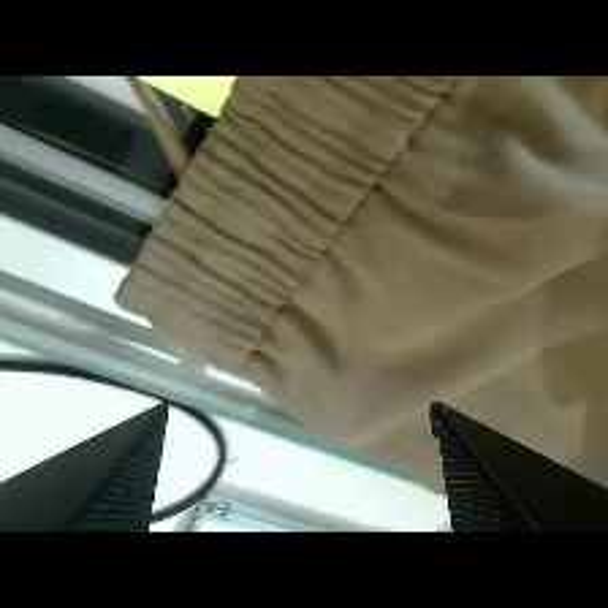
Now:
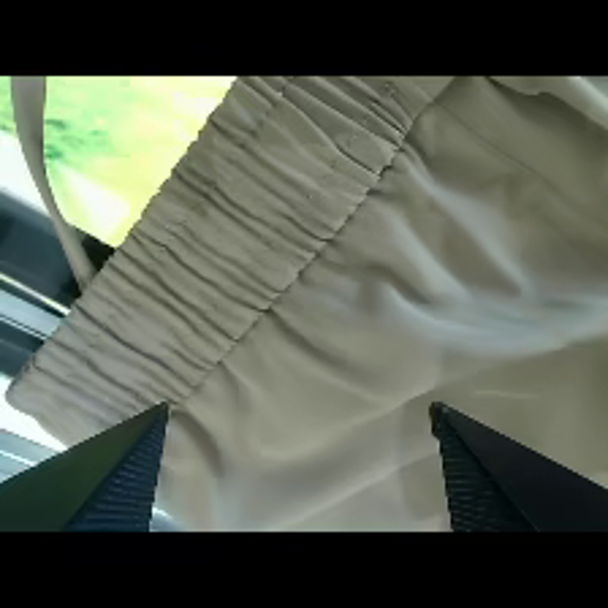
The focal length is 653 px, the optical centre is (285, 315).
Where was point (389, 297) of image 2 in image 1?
[517, 157]
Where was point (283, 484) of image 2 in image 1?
[403, 376]
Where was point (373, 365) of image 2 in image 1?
[498, 239]
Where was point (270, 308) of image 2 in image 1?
[377, 183]
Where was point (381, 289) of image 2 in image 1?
[507, 148]
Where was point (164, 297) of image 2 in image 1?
[261, 181]
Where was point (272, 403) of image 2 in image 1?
[387, 289]
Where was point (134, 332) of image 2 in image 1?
[234, 222]
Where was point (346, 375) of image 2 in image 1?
[467, 254]
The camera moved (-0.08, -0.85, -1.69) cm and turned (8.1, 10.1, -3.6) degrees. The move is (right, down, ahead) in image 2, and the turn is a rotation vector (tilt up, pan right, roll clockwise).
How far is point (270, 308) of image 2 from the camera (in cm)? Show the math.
In image 1: (377, 183)
Lens distortion: small
With the camera's turn undone = (377, 183) rotated by (-8.1, -10.1, 3.6) degrees = (266, 280)
Shift in y = 280 - 308 = -28 px
Pixels from centre = 280 - 315 = -35 px
Depth = (focal length · move down - pixels from centre · move ahead) / shift = (653 · (-0.85) - (-35) · (-1.69)) / (-28) = (-555.05 - 59.15) / (-28) = -614.2 / (-28) = 21.9 cm
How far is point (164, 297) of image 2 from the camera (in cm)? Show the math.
In image 1: (261, 181)
Lens distortion: small
With the camera's turn undone = (261, 181) rotated by (-8.1, -10.1, 3.6) degrees = (151, 269)
Shift in y = 269 - 297 = -28 px
Pixels from centre = 269 - 315 = -46 px
Depth = (focal length · move down - pixels from centre · move ahead) / shift = (653 · (-0.85) - (-46) · (-1.69)) / (-28) = (-555.05 - 77.74) / (-28) = -632.79 / (-28) = 22.6 cm
